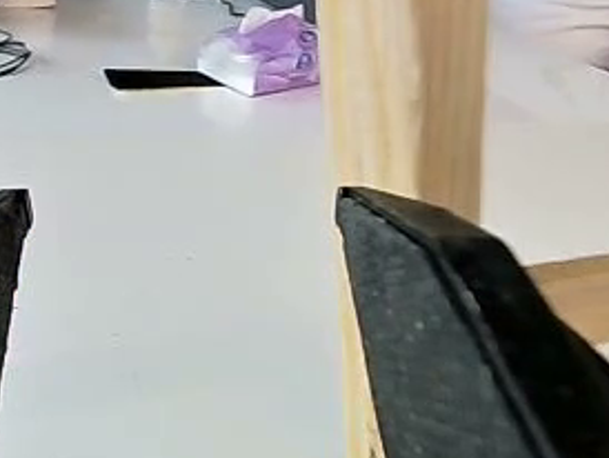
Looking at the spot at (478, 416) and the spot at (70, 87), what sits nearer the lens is the spot at (478, 416).
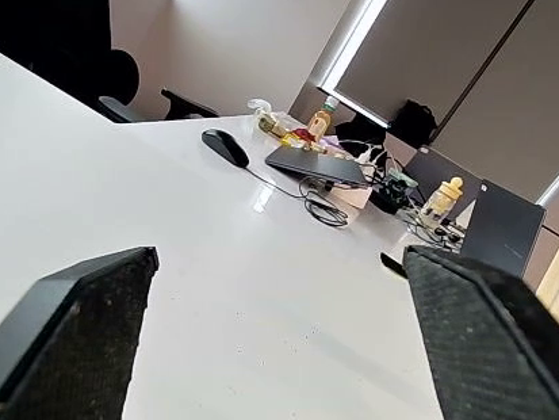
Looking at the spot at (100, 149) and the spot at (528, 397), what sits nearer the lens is the spot at (528, 397).
